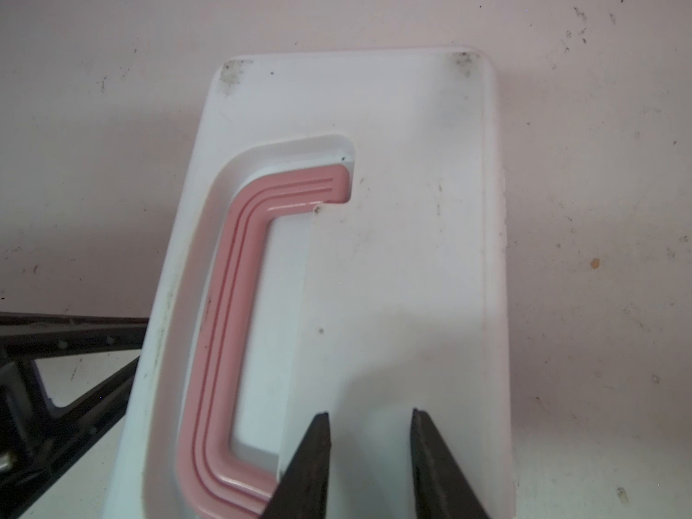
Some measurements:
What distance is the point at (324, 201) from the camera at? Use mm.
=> Around 126 mm.
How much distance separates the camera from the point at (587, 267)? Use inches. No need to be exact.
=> It's about 8 in away.
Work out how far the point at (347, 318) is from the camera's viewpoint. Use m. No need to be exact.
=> I'd say 0.11 m.
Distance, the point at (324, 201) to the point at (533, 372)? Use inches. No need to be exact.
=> Best guess: 7 in.
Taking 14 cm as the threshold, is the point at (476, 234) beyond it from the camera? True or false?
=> False.
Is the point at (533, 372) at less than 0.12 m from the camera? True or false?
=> False.
